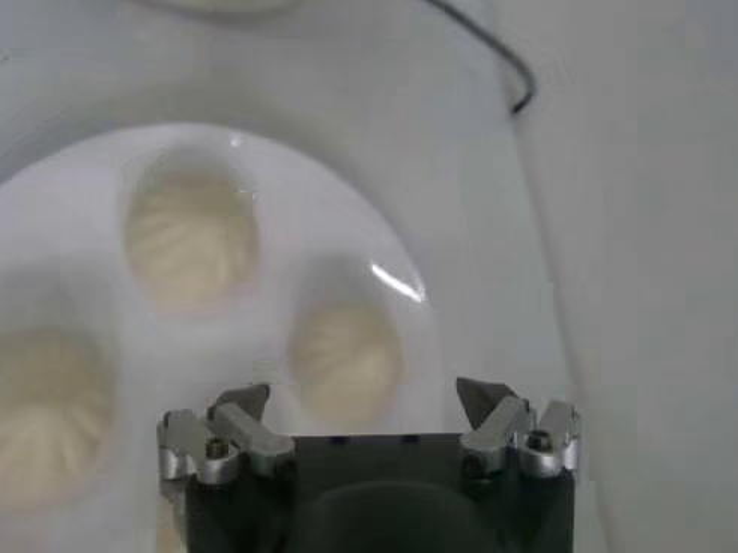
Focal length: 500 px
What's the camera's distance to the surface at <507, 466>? 15.7 centimeters
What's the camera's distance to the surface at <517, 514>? 13.8 centimeters
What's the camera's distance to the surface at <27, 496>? 24.0 centimeters
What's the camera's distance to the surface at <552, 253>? 50.7 centimeters
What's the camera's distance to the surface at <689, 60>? 39.3 centimeters
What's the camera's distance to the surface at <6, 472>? 23.5 centimeters
